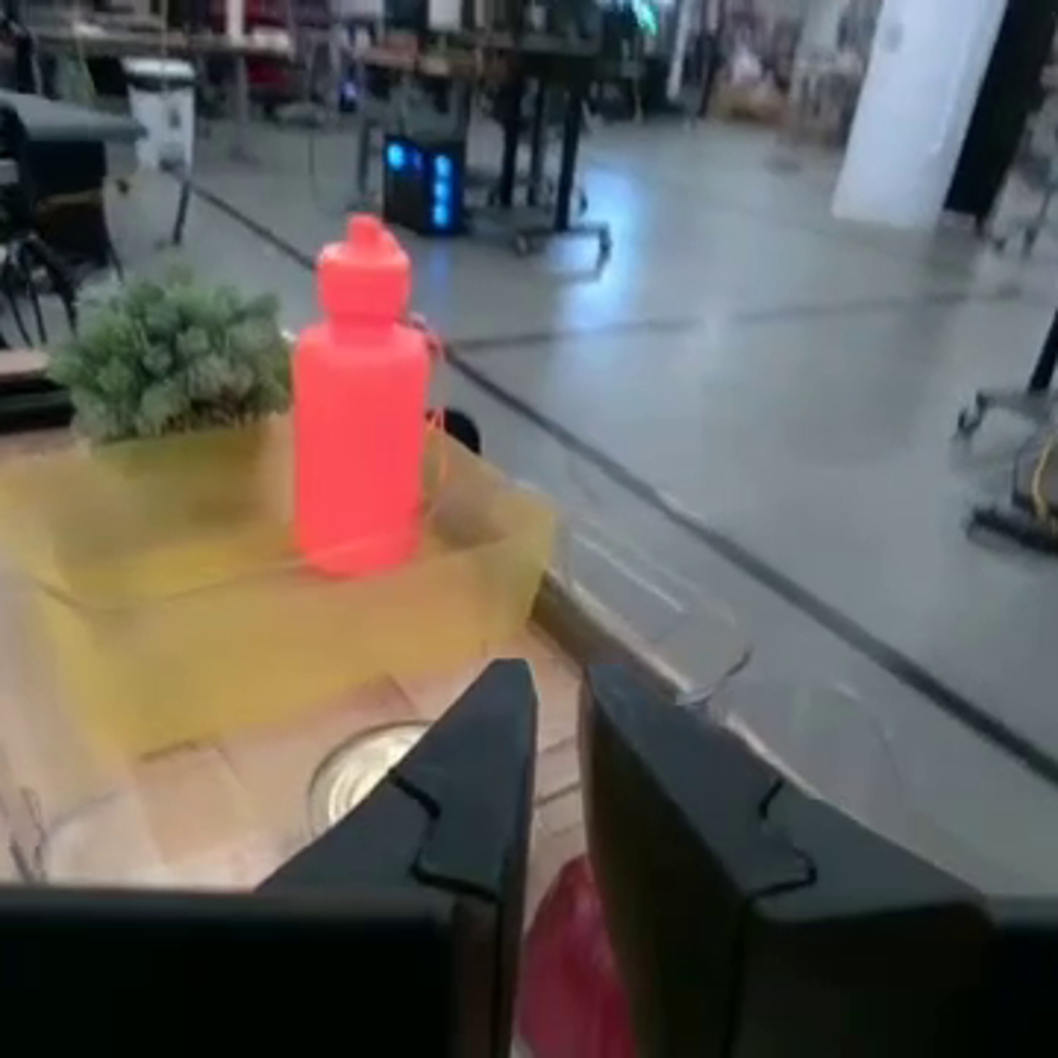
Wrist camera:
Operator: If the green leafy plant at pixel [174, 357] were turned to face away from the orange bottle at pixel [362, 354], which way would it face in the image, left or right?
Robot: left
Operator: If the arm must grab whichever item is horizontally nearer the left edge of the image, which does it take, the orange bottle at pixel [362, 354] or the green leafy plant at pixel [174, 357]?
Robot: the green leafy plant
